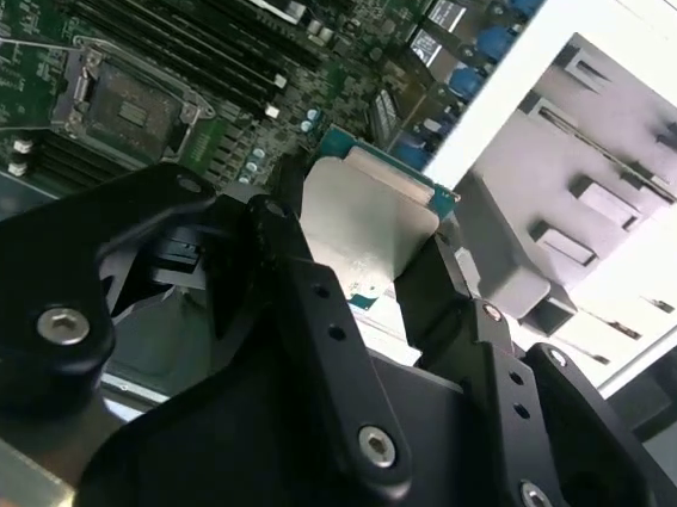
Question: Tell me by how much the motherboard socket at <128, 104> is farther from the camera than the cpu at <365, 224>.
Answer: Around 18.7 centimetres.

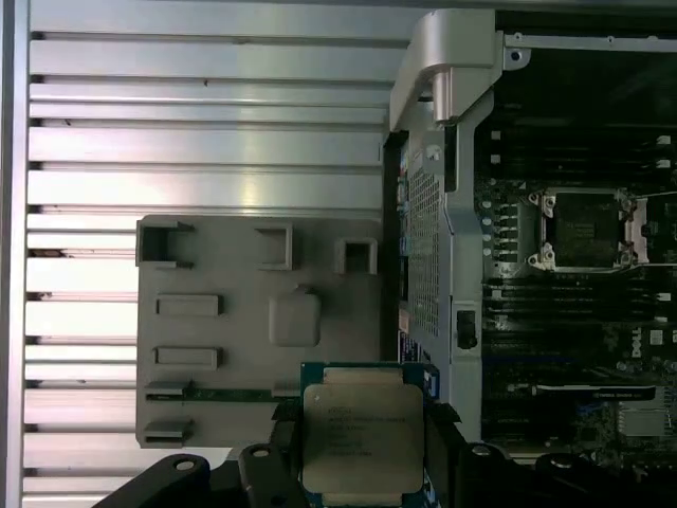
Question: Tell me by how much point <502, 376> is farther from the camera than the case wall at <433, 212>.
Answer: Around 7.0 centimetres.

